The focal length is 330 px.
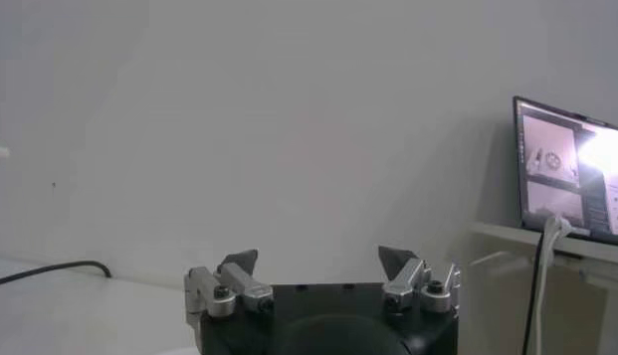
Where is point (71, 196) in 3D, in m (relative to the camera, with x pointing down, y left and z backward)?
(0.031, 0.388, -0.531)

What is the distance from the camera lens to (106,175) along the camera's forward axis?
0.54m

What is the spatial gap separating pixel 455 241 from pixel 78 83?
0.71 meters

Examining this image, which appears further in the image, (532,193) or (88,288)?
(532,193)

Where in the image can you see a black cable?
(44, 269)

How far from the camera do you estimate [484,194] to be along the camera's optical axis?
0.62m

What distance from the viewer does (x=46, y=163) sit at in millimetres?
527

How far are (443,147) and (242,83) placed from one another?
0.38 metres

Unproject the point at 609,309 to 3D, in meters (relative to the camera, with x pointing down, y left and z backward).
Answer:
(0.177, -0.402, -0.429)

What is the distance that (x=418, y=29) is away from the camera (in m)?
0.60

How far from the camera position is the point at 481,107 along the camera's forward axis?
62.1 cm

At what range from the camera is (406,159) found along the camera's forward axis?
1.970ft

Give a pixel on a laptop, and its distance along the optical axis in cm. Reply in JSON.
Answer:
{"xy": [572, 167], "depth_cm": 57.2}

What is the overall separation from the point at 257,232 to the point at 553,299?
48.6 centimetres

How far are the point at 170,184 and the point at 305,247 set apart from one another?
0.25m

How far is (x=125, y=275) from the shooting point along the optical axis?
1.767 feet

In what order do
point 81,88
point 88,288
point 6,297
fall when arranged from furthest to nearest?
point 81,88, point 88,288, point 6,297

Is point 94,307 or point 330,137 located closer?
point 94,307

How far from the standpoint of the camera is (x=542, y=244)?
0.40 m
